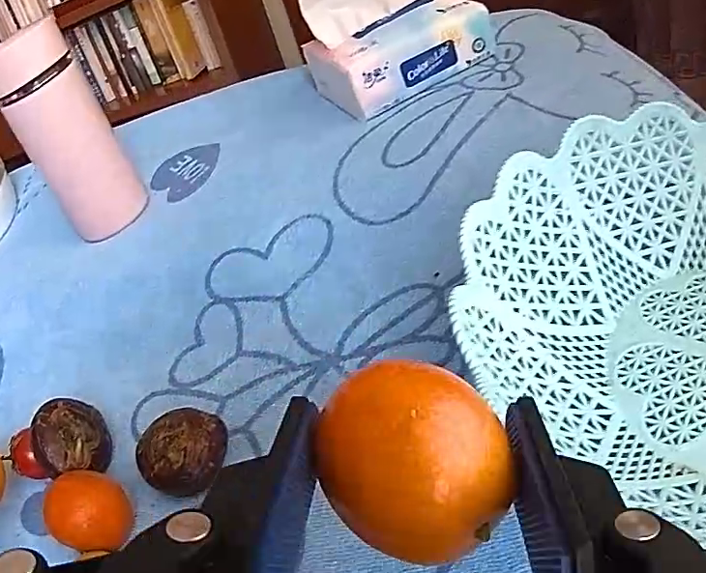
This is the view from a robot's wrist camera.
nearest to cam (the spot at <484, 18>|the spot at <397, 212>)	The spot at <397, 212>
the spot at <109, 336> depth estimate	0.323 m
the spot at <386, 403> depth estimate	0.105 m
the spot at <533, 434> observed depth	0.101 m
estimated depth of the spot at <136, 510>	0.232 m
